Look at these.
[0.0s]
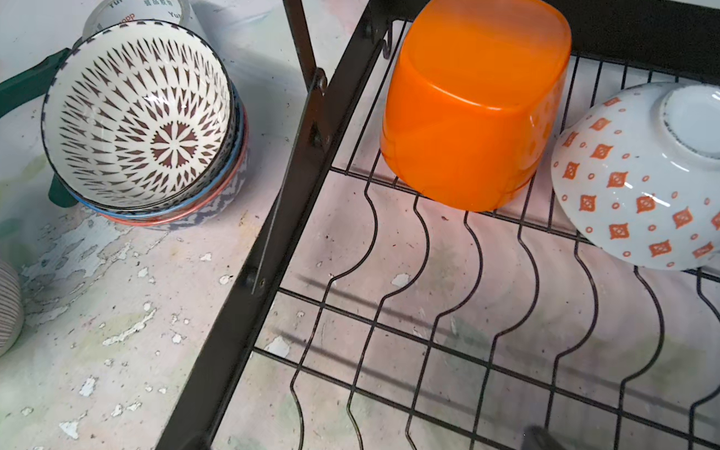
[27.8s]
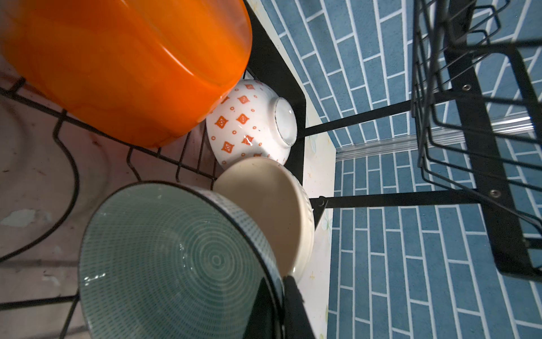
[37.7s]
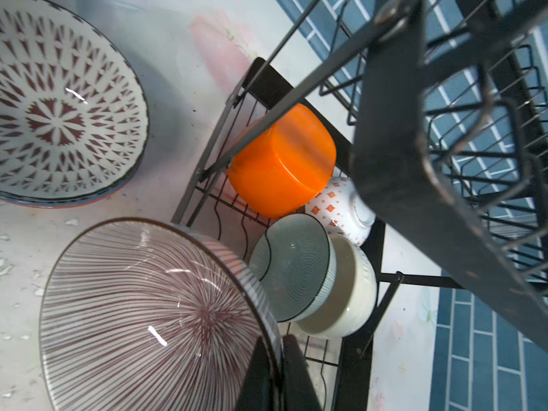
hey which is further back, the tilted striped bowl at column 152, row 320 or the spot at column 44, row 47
spot at column 44, row 47
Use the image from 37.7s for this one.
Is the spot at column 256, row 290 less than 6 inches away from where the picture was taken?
Yes.
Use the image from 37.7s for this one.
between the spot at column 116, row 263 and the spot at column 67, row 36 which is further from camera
spot at column 67, row 36
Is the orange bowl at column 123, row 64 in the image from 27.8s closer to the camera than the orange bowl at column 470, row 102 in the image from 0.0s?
Yes.
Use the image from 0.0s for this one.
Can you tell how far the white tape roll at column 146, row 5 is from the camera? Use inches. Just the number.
13.7
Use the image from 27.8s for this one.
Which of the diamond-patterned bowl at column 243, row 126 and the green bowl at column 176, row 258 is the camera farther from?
diamond-patterned bowl
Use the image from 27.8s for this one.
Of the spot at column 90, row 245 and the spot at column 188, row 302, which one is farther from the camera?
spot at column 188, row 302
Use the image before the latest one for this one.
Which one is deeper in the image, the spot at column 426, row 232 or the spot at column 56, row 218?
spot at column 426, row 232
